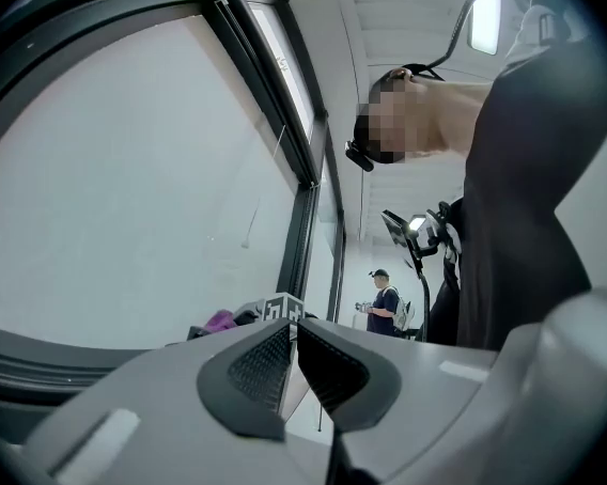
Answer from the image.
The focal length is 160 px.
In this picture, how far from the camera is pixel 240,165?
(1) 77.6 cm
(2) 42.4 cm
(2)
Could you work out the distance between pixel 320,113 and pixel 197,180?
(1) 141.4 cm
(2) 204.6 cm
(1)
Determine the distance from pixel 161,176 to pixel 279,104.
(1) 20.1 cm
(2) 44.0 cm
(2)
